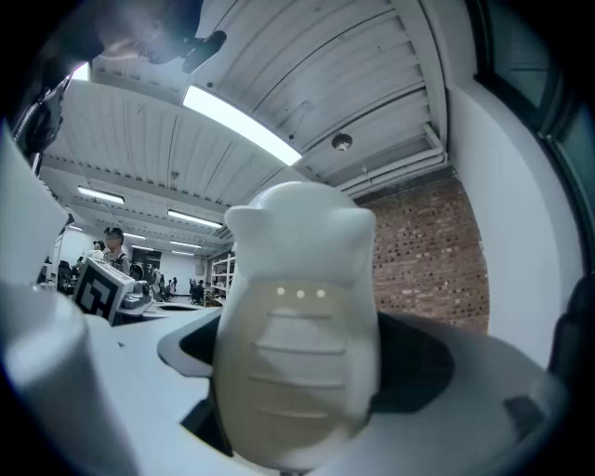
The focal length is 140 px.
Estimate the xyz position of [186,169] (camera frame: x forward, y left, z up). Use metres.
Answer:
(1.638, 1.708, 1.065)

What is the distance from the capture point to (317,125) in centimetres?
125.1

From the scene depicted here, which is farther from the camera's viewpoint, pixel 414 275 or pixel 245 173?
pixel 245 173

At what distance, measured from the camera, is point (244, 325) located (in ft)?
0.219

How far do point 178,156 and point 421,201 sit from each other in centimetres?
324.4

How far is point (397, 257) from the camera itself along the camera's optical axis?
5.004 ft

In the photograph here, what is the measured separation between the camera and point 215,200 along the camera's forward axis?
248.7 cm

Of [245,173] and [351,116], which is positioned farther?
[245,173]

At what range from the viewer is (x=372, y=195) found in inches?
74.07

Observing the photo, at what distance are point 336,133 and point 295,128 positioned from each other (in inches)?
18.32

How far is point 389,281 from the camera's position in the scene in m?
1.542

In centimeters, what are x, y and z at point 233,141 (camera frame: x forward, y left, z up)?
(137.5, 78.5, 117.3)

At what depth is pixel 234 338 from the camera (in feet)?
0.210

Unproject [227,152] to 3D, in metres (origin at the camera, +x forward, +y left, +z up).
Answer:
(1.513, 0.932, 1.125)

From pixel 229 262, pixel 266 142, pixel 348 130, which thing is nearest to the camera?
pixel 266 142

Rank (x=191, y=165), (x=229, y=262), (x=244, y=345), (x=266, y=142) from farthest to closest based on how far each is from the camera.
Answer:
(x=229, y=262)
(x=191, y=165)
(x=266, y=142)
(x=244, y=345)

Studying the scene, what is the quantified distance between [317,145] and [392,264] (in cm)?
174.4

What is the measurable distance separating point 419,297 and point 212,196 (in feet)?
11.697

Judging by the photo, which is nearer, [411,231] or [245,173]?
[411,231]

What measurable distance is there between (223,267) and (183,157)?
12.037 ft

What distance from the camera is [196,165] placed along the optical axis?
1.602 meters

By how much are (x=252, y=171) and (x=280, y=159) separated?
780 mm

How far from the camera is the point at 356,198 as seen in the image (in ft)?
6.732
